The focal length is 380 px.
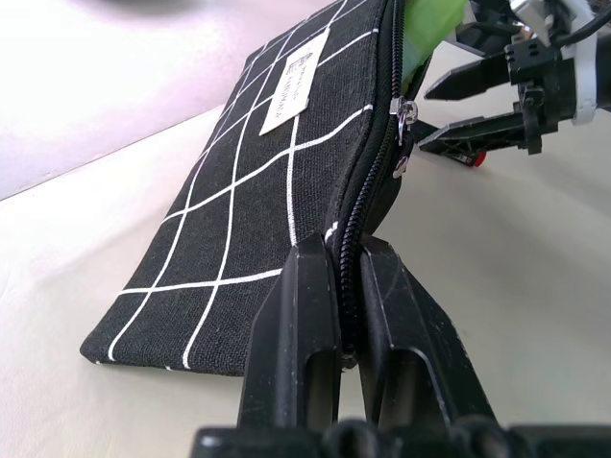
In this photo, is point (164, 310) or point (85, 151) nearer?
point (164, 310)

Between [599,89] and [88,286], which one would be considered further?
[599,89]

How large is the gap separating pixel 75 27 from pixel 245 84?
194mm

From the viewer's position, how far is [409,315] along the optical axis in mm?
65

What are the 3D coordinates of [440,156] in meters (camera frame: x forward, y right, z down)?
(0.319, 0.113, -0.062)

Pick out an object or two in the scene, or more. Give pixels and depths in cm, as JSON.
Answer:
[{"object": "pouch", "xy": [278, 180], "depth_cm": 14.6}]

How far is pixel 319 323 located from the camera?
64mm

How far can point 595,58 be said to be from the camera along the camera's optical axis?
22.2 centimetres

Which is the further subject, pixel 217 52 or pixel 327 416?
pixel 217 52

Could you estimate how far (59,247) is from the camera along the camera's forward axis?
0.18 m

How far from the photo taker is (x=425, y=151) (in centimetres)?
31.7

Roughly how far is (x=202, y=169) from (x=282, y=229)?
3.81 inches

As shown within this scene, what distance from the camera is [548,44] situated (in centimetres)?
22.7

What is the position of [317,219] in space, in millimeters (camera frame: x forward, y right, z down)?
(115, 4, -3)

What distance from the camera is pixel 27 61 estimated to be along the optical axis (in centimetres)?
26.7

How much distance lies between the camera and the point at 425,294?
0.07 metres

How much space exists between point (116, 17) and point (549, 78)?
1.204 ft

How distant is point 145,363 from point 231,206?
0.231ft
